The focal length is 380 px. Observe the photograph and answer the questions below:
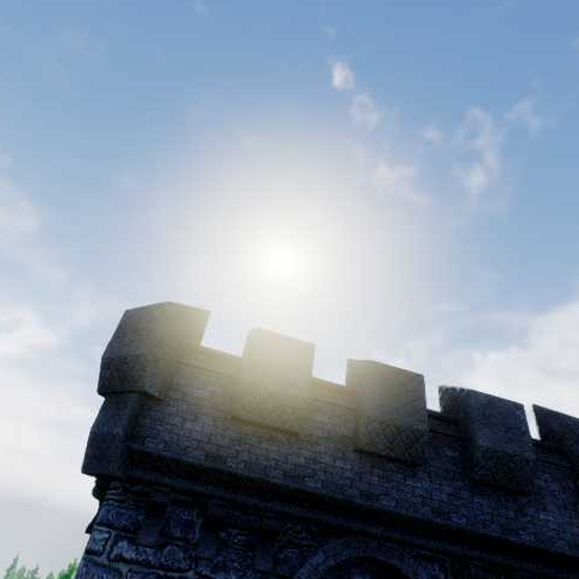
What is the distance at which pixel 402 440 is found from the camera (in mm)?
7823

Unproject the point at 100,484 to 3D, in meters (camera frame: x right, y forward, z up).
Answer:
(-3.65, 7.50, -3.80)

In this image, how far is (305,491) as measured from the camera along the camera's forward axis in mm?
7163

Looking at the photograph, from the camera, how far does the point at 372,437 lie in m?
7.71

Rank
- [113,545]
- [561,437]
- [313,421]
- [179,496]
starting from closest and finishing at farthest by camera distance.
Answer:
1. [113,545]
2. [179,496]
3. [313,421]
4. [561,437]

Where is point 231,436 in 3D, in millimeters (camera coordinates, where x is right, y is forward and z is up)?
(-1097, 7318, -2804)

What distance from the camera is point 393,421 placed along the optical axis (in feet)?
25.8

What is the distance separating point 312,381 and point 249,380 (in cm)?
160

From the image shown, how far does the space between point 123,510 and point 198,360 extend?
9.06 feet

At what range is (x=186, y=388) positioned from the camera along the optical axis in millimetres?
7524

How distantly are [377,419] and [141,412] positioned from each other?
4524mm

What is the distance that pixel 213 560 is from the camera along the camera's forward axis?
6542mm

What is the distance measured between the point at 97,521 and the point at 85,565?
2.07 ft

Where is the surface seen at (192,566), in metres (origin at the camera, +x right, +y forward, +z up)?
(-1.62, 6.56, -4.61)

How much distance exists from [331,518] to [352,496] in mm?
537

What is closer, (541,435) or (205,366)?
(205,366)

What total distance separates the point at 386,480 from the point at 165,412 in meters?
4.47

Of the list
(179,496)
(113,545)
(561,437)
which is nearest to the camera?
(113,545)

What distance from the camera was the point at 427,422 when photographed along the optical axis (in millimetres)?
8048

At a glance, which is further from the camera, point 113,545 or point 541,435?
point 541,435

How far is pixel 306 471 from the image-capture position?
24.2ft

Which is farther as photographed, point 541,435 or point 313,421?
point 541,435

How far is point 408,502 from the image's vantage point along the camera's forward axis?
7.64m
